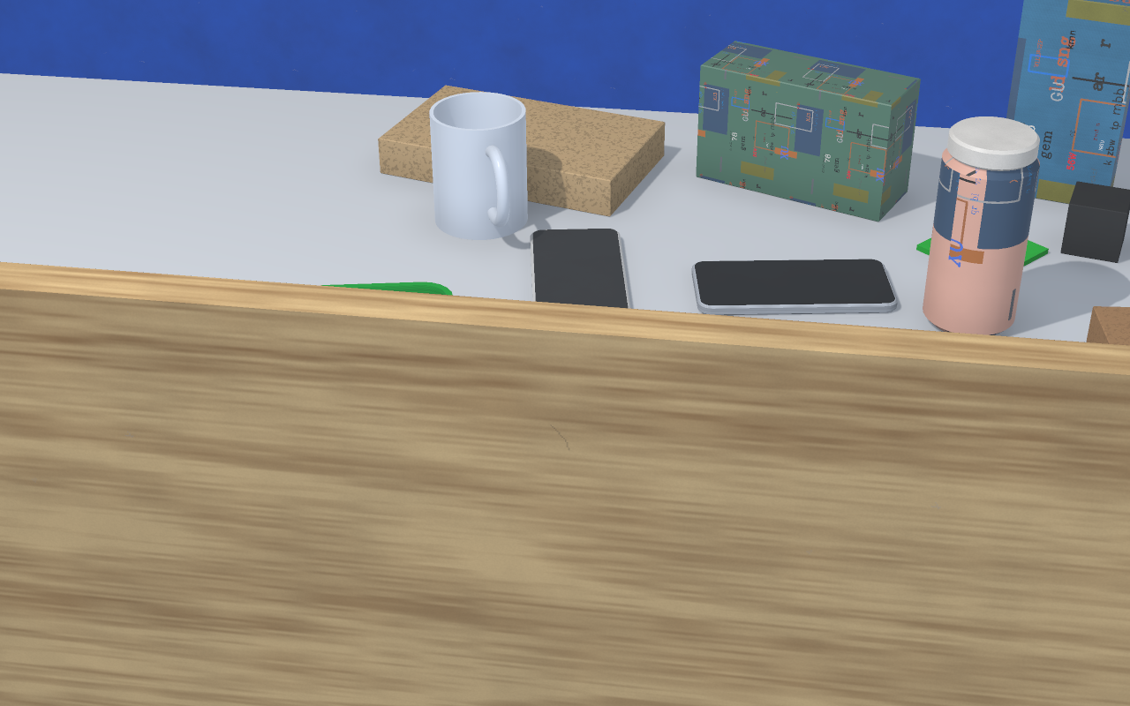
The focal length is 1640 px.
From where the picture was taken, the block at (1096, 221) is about 4.1 feet away.
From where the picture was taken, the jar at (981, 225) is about 3.7 feet away.
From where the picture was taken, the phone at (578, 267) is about 4.1 feet away.
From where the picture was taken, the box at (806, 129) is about 4.4 feet away.
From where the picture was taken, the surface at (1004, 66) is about 5.3 feet away.
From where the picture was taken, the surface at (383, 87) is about 5.7 feet away.
